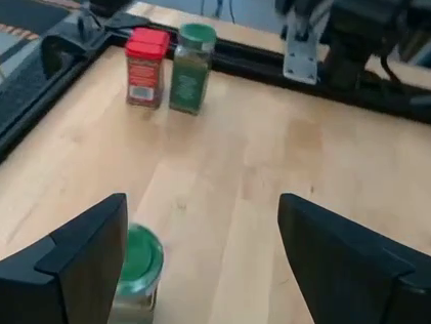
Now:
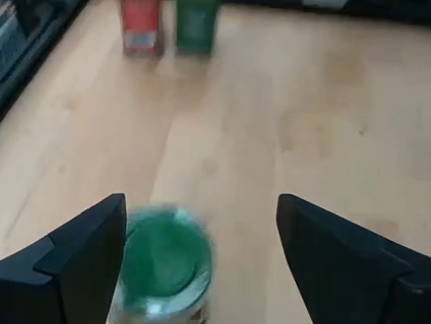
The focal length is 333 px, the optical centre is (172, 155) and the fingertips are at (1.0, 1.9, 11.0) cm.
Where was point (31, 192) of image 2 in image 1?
[33, 208]
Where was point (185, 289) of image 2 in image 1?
[141, 277]
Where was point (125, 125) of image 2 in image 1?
[119, 161]
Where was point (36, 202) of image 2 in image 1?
[36, 217]
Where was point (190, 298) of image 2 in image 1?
[142, 286]
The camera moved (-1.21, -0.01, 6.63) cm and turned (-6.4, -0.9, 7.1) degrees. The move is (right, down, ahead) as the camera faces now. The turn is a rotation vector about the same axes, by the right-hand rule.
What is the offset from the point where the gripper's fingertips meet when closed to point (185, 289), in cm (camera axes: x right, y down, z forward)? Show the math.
Same point in image 1: (141, 277)
Lens distortion: small
Without the rotation = (141, 277) rotated by (6.4, 0.9, -7.1) degrees = (160, 239)
Parallax in y = 239 − 289 = -50 px
Pixels from centre = 239 − 155 = 84 px
Depth = (focal length × move down − pixels from centre × move ahead) / parallax = (333 × (-0.01) − 84 × 6.63) / (-50) = (-3.33 − 556.92) / (-50) = -560.25 / (-50) = 11.2 cm
Right of the camera = (x − centre x) × depth / focal length = (185 − 172) × 11.2 / 333 = 0.4 cm
Down from the camera = (y − centre y) × depth / focal length = (289 − 155) × 11.2 / 333 = 4.5 cm
From the fingertips = (right, down, depth) − fingertips = (0.4, 4.5, 11.2) − (1.0, 1.9, 11.0) = (-0.6, 2.6, 0.2) cm
Between the fingers? no
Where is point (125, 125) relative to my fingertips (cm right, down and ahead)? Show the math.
Same point in image 1: (119, 161)
Lens distortion: small
Without the rotation = (119, 161) rotated by (6.4, 0.9, -7.1) degrees = (123, 130)
Parallax in y = 130 − 125 = 5 px, too small to triangulate
Depth ≈ 30.7 cm
Right of the camera = (x − centre x) × depth / focal length = (125 − 172) × 30.7 / 333 = -4.3 cm
Down from the camera = (y − centre y) × depth / focal length = (125 − 155) × 30.7 / 333 = -2.8 cm
From the fingertips = (right, down, depth) − fingertips = (-4.3, -2.8, 30.7) − (1.0, 1.9, 11.0) = (-5.3, -4.7, 19.7) cm
Between the fingers? no
